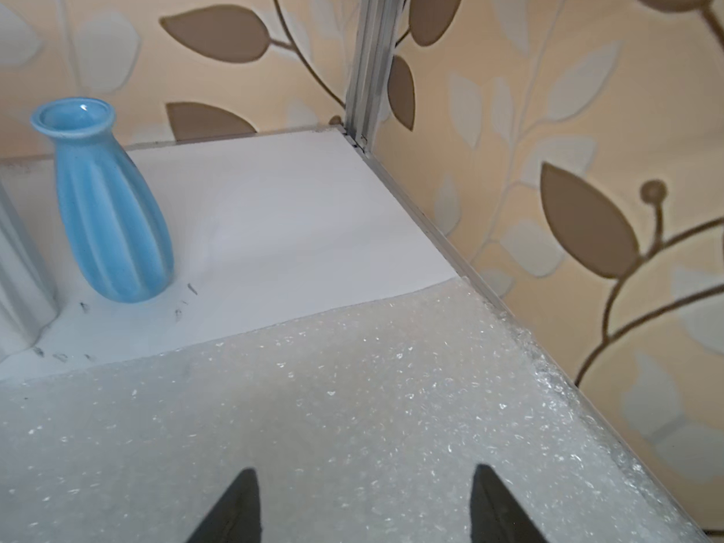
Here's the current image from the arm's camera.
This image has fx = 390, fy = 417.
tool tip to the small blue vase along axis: 6.8 inches
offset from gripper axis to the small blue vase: left by 6.3 inches, up by 0.4 inches
